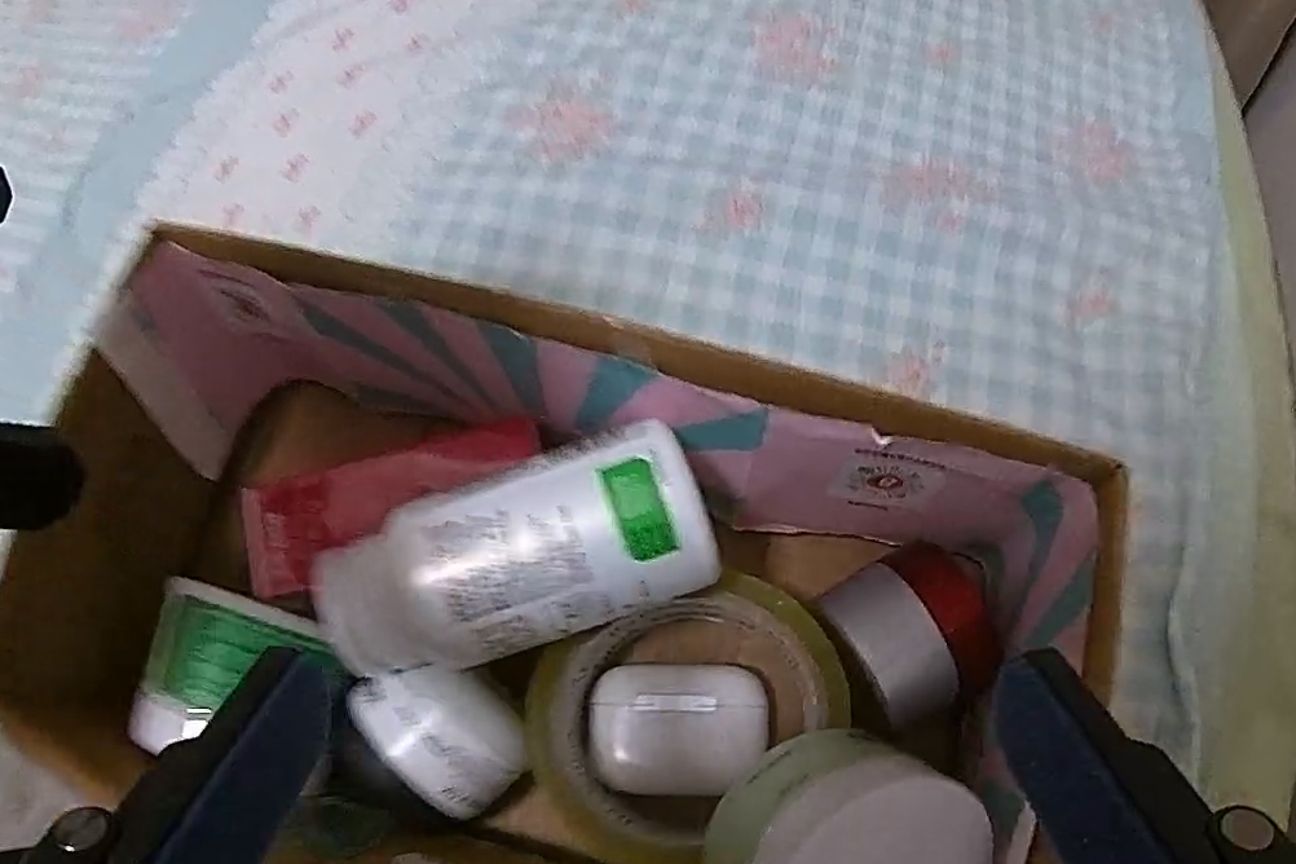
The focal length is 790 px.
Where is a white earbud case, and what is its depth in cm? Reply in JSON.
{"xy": [680, 726], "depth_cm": 22.1}
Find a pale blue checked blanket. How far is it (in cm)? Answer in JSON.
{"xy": [784, 67], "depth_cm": 34.3}
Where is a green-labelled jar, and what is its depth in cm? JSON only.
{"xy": [203, 661], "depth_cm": 19.0}
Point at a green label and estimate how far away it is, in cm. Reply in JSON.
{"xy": [640, 511], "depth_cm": 18.9}
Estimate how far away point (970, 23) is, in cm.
35.5
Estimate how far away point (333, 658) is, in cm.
20.2
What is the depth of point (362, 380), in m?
0.260
